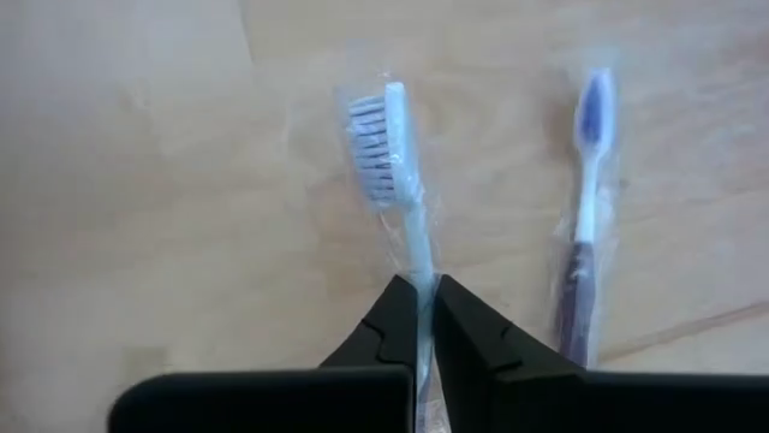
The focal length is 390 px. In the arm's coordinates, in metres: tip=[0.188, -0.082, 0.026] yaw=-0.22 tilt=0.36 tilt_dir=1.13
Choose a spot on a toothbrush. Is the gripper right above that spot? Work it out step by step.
Toothbrush: pixel (594, 116)
Spot straight below the gripper: (405, 269)
Gap right in the picture ~ 0.074 m
Gap up in the picture ~ 0.059 m
Picture right, in the arm's axes = (cos(yaw), sin(yaw)) = (cos(-0.22), sin(-0.22)) = (0.976, -0.218)
Picture up, in the arm's axes = (-sin(yaw), cos(yaw)) = (0.218, 0.976)
Move = gap right * picture right + gap up * picture up = 0.074 * (0.976, -0.218) + 0.059 * (0.218, 0.976) = (0.085, 0.041) m
New position = tip + move = (0.188, -0.082) + (0.085, 0.041) = (0.273, -0.041) m
Distance to move = sqrt(0.085**2 + 0.041**2) = 0.094 m
Lined up (within 0.02 m)? 0.094 >= 0.02, so no
